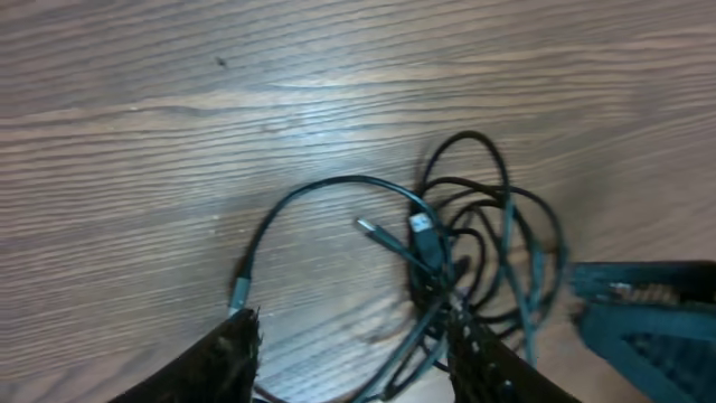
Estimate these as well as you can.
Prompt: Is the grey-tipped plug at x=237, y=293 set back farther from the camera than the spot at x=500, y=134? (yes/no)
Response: no

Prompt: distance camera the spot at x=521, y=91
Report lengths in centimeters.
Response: 29.8 centimeters

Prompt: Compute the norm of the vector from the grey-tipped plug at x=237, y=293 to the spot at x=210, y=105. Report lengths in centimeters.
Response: 12.9 centimeters

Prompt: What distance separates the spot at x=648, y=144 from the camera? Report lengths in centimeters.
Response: 32.9 centimeters

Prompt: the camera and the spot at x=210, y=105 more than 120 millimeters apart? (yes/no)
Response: yes

